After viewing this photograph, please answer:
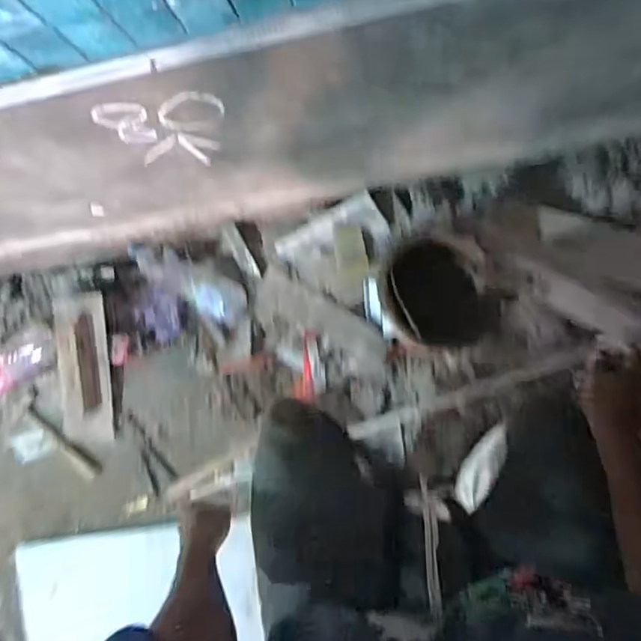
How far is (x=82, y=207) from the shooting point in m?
1.023

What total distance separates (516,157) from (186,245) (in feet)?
2.628

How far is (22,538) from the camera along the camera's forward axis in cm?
154.0

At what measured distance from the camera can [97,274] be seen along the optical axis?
151.0 centimetres

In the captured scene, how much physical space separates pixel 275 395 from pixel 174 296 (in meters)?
0.350

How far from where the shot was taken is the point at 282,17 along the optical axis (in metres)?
0.521

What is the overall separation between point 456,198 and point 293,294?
43.3cm

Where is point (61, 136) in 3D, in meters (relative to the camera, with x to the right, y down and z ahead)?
(-0.331, -0.234, 0.728)

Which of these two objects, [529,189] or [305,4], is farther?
[529,189]

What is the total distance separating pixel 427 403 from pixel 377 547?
61.9 cm

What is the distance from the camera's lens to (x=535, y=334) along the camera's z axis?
1.251 metres

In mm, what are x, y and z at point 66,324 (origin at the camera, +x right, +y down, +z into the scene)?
(-631, 10, 1417)

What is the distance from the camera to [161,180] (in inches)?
37.19

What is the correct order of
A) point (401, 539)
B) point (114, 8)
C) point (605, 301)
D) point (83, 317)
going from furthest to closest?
point (83, 317) → point (605, 301) → point (401, 539) → point (114, 8)

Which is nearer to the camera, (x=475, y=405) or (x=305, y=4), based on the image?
(x=305, y=4)

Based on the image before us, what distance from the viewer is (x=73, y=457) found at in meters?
1.479

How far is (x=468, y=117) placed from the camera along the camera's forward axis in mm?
962

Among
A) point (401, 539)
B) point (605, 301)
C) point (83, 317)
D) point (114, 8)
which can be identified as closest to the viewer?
point (114, 8)

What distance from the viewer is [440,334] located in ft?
4.227

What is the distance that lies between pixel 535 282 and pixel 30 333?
4.261 ft

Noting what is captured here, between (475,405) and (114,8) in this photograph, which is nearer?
(114,8)

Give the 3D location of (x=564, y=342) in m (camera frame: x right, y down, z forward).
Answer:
(0.533, 0.048, 1.248)

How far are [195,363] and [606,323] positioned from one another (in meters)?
0.952
